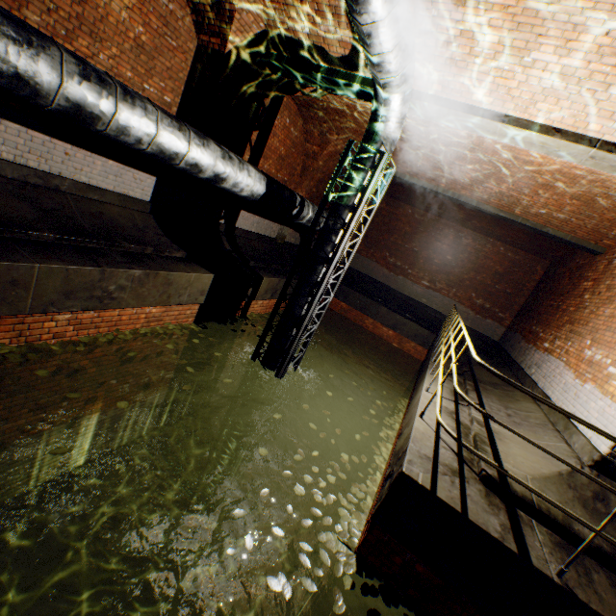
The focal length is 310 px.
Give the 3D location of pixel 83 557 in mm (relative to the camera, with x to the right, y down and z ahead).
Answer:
(-3896, 4330, 5340)

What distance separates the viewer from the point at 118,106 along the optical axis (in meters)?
3.26

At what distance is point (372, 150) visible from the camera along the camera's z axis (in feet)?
17.1

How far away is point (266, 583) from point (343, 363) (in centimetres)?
880

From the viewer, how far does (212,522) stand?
7.01 metres

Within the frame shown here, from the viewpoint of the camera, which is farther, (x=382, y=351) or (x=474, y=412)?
(x=382, y=351)

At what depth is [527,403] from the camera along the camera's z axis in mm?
6453

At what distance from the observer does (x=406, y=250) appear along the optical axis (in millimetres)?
14688

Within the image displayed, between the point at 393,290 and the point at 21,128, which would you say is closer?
the point at 21,128

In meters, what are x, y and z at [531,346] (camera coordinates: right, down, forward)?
(6.63, 1.13, 9.12)

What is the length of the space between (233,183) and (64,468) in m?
6.11

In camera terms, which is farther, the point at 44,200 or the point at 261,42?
the point at 261,42

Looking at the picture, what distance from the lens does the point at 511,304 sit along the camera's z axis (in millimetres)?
13062

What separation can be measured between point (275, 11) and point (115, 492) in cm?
941

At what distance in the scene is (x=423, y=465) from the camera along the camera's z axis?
337 centimetres

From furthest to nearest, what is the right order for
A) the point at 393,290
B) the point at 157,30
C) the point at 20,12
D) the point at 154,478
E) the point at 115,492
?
the point at 393,290
the point at 154,478
the point at 115,492
the point at 157,30
the point at 20,12

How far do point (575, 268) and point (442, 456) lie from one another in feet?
29.9

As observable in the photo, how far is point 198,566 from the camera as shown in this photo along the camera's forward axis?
6086mm

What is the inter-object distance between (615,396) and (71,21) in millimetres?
9888

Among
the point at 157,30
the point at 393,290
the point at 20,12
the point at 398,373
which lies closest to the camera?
the point at 20,12

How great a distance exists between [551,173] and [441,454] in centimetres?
623

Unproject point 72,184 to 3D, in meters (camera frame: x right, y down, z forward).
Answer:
(-4.22, -2.22, 5.52)

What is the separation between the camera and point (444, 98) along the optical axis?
490 centimetres
